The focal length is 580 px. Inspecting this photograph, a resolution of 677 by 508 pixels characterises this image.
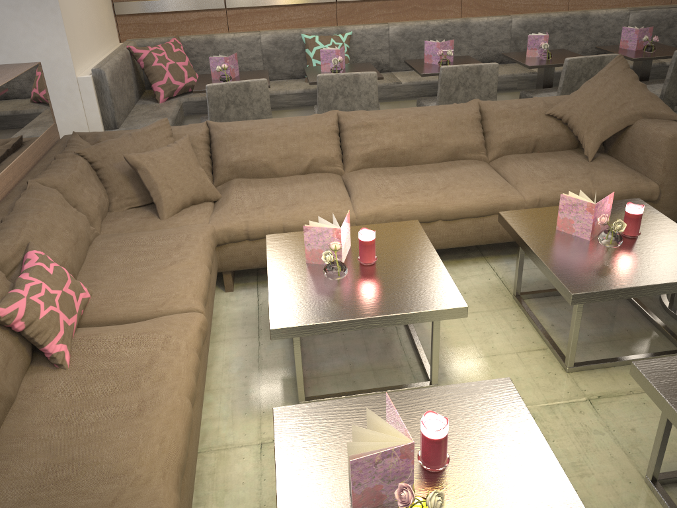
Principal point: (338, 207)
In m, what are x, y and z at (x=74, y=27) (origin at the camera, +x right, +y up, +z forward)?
(-1.64, 1.12, 3.64)

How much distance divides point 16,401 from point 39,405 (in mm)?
69

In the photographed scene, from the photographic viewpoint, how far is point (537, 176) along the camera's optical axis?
9.54ft

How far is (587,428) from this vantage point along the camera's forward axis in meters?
1.97

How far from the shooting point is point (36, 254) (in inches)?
77.3

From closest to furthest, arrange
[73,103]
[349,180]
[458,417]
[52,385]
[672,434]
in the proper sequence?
[458,417]
[52,385]
[672,434]
[349,180]
[73,103]

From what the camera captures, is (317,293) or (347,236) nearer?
(317,293)

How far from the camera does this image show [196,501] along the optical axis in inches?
70.0

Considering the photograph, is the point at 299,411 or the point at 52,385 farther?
the point at 52,385

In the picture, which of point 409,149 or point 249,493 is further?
point 409,149

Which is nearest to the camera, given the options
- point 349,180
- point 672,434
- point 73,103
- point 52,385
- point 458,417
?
point 458,417

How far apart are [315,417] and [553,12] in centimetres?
451

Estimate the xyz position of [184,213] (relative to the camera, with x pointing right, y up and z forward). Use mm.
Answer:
(-715, -28, 2708)

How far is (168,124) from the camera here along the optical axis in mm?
2932

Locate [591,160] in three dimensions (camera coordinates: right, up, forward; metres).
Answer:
(1.32, 0.25, 3.05)

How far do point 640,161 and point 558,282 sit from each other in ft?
4.16

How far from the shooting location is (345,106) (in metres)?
3.71

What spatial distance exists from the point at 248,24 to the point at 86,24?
4.43 feet

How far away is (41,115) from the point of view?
298cm

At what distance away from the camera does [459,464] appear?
4.48ft

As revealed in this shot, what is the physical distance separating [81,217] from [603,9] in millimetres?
4562

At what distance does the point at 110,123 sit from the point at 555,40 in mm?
3682

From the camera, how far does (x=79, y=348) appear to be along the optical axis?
1828mm
